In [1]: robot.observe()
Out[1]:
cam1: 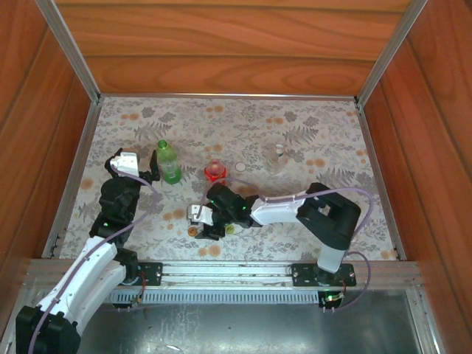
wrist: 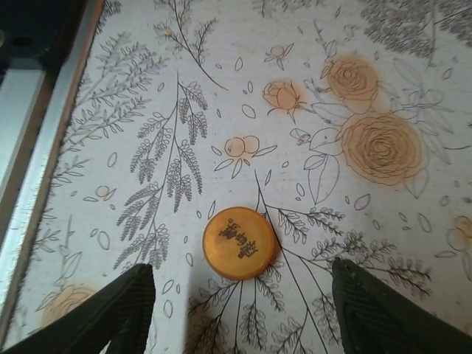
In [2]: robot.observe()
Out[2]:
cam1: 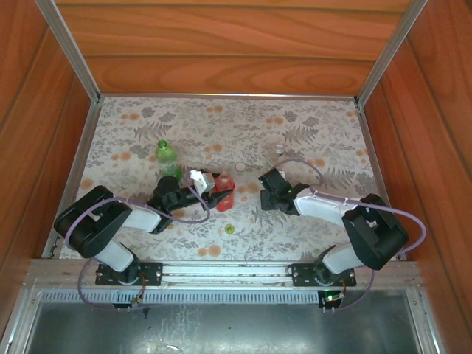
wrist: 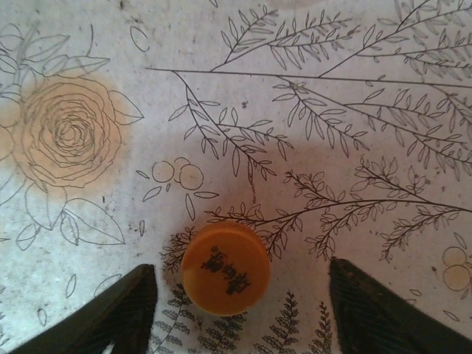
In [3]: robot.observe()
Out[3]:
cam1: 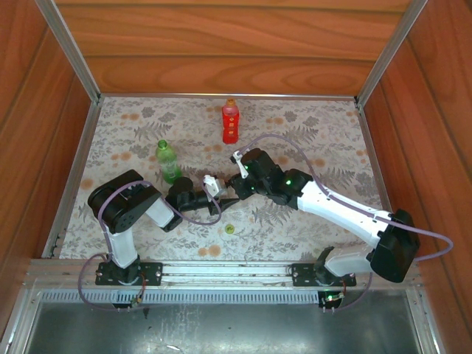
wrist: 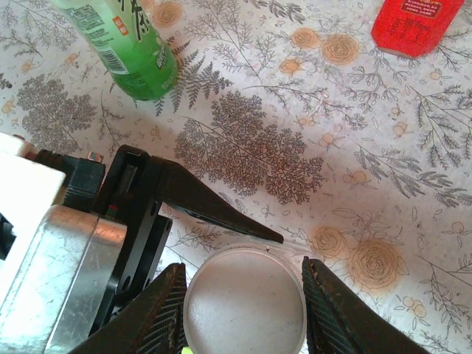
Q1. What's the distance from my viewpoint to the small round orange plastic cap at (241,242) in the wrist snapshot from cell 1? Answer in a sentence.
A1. The camera sees the small round orange plastic cap at (241,242) in the wrist snapshot from cell 1 at a depth of 0.115 m.

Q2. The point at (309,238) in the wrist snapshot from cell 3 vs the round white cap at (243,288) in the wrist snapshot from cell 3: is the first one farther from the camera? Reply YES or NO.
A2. YES

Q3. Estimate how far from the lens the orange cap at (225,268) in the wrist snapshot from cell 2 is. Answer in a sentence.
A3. From where the picture was taken, the orange cap at (225,268) in the wrist snapshot from cell 2 is about 0.093 m away.

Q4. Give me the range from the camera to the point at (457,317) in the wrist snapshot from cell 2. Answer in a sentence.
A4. The z-distance from the camera to the point at (457,317) in the wrist snapshot from cell 2 is 0.105 m.

